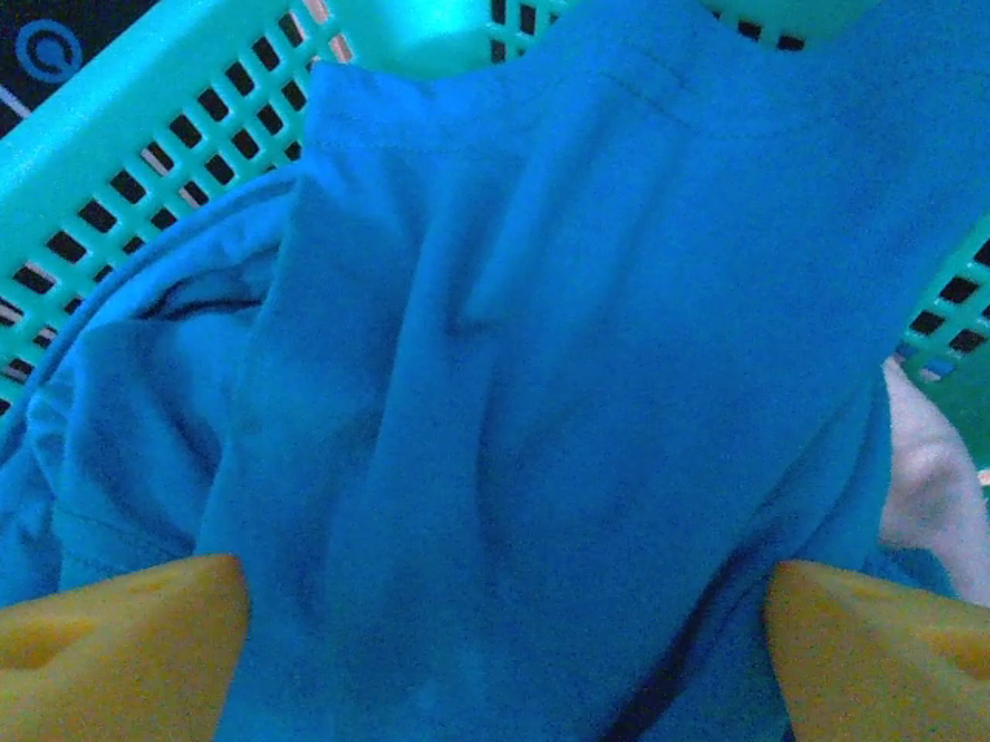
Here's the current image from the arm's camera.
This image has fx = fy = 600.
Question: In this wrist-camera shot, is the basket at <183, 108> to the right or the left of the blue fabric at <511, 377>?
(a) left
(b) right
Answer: a

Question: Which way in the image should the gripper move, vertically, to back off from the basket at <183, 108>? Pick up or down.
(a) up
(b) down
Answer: b

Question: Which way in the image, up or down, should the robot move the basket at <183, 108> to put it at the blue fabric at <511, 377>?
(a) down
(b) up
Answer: a

